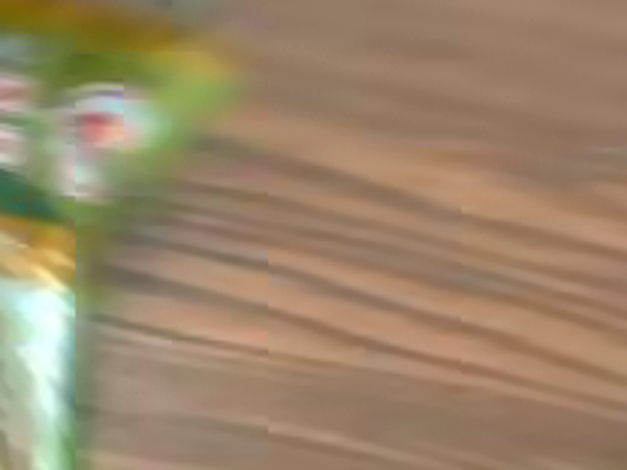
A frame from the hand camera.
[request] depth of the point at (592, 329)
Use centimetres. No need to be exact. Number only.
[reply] 23
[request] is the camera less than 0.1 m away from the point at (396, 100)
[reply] No.
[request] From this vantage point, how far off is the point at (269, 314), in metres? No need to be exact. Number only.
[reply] 0.20
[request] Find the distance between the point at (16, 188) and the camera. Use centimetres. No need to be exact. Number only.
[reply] 12
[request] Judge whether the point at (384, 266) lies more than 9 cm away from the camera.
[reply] Yes.
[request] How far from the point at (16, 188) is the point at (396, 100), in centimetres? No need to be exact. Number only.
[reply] 9
